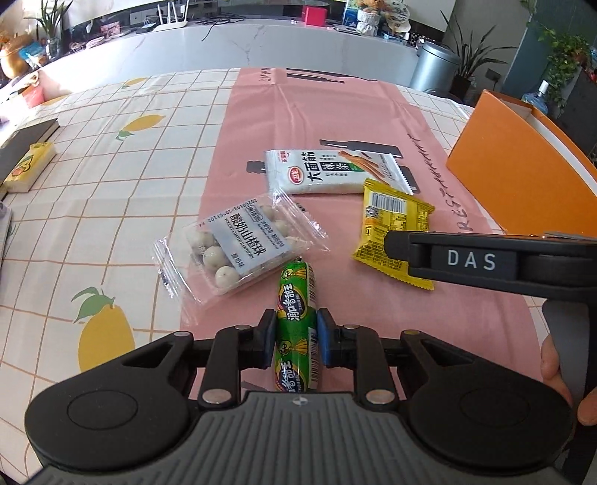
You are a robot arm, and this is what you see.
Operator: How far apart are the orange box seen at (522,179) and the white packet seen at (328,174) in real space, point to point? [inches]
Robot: 8.3
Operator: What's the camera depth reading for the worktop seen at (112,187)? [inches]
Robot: 8.8
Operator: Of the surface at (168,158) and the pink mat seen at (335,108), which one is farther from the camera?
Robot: pink mat seen at (335,108)
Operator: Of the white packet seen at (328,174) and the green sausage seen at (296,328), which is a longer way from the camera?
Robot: white packet
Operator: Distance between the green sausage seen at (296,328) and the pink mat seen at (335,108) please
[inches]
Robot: 12.6
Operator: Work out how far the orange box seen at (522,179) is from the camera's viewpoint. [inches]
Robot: 8.6
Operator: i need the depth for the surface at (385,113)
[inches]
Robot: 14.4
